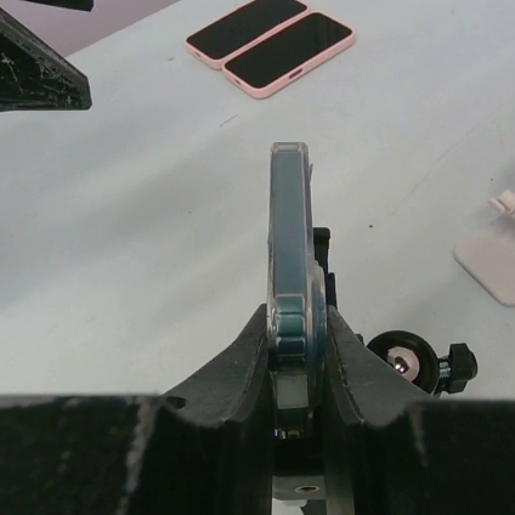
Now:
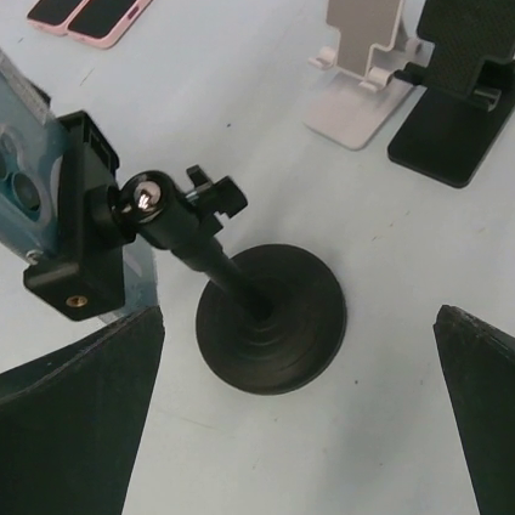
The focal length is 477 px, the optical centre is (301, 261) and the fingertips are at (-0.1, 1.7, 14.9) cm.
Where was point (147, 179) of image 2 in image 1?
[406, 347]
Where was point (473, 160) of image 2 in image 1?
out of view
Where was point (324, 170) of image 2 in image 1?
[465, 313]
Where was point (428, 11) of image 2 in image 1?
out of view
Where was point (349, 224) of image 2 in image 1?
[483, 387]
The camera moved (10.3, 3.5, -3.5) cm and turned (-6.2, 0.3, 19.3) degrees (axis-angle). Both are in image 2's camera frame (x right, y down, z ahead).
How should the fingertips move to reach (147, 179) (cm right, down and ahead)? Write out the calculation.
Match in image 1: (406, 347)
Lens distortion: small
Without the rotation = (406, 347) rotated by (6.2, -0.3, -19.3) degrees = (416, 257)
Disparity in x = 416 − 147 = 269 px
Pixels from centre = 416 − 301 = 115 px
Depth = (focal length × move right − pixels from centre × move ahead) / disparity = (477 × 10.3 − 115 × (-3.5)) / 269 = (4913.1 − (-402.5)) / 269 = 5315.6 / 269 = 19.8 cm
Right of the camera = (x − centre x) × depth / focal length = (147 − 301) × 19.8 / 477 = -6.4 cm
Down from the camera = (y − centre y) × depth / focal length = (179 − 261) × 19.8 / 477 = -3.4 cm
From the fingertips = (right, down, depth) − fingertips = (-6.4, -3.4, 19.8) − (-0.1, 1.7, 14.9) = (-6.3, -5.1, 4.9) cm
Would closing now pinch that exact spot? no
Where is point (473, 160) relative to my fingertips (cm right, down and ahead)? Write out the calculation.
Match in image 1: out of view, so can't triangulate
Estimated depth ≈ 35.6 cm
Right of the camera = (x − centre x) × depth / focal length = (473 − 301) × 35.6 / 477 = 12.8 cm
Down from the camera = (y − centre y) × depth / focal length = (160 − 261) × 35.6 / 477 = -7.5 cm
From the fingertips = (right, down, depth) − fingertips = (12.8, -7.5, 35.6) − (-0.1, 1.7, 14.9) = (12.9, -9.2, 20.7) cm
Would closing now pinch that exact spot? no
